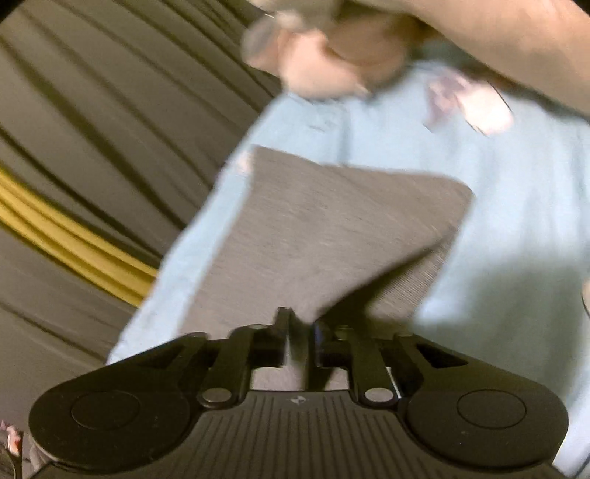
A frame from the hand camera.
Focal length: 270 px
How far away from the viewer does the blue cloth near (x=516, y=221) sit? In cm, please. 13.4
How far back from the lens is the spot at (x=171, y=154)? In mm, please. 1043
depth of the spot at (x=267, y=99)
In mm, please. 1156
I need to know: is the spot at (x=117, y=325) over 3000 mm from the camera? No.
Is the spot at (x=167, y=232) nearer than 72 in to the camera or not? Yes.
